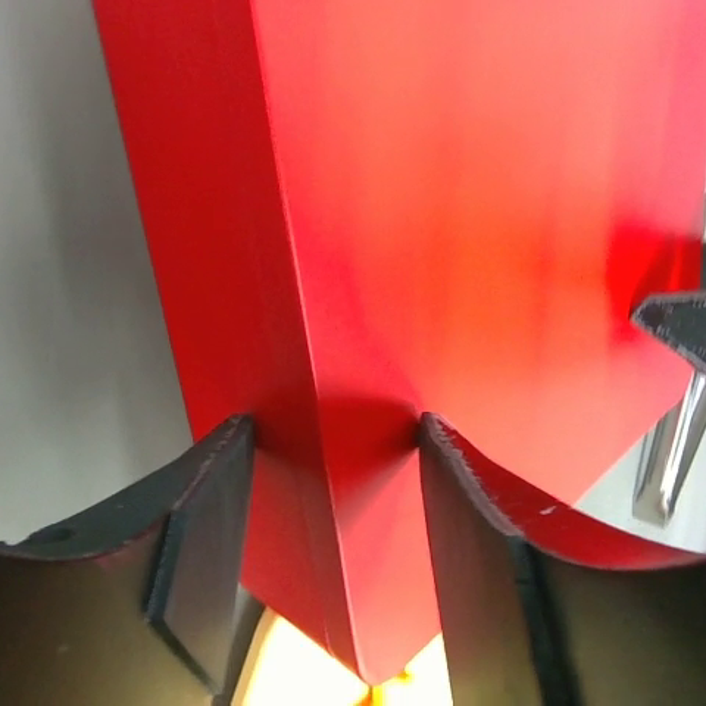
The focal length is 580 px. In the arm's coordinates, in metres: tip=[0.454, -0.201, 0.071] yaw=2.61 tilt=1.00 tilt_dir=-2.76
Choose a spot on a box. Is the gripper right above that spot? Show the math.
Box: pixel (486, 221)
Spot straight below the gripper: (334, 427)
Offset right in the picture ~ 0.036 m
Offset up in the picture ~ 0.054 m
Picture right, in the arm's axes = (cos(yaw), sin(yaw)) = (cos(2.61), sin(2.61)) = (-0.862, 0.507)
Picture up, in the arm's axes = (-sin(yaw), cos(yaw)) = (-0.507, -0.862)
Move = offset right * picture right + offset up * picture up = 0.036 * (-0.862, 0.507) + 0.054 * (-0.507, -0.862) = (-0.058, -0.028) m
Target = tip + move = (0.454, -0.201) + (-0.058, -0.028) = (0.396, -0.229) m
Distance to move = sqrt((-0.058)**2 + (-0.028)**2) = 0.064 m
Lined up (within 0.02 m)? 0.064 >= 0.02, so no
